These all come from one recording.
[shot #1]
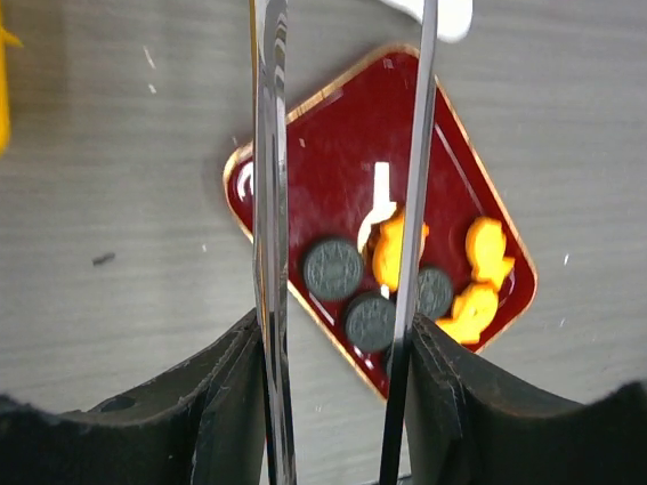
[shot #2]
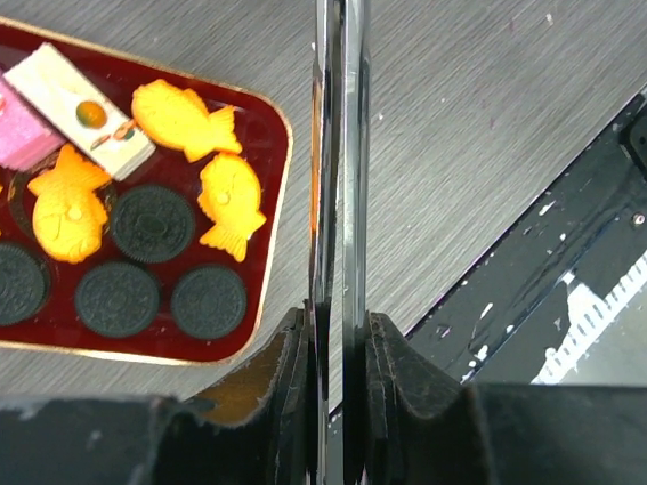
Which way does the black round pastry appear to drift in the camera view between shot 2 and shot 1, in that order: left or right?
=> right
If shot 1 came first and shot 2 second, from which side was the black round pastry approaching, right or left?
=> right
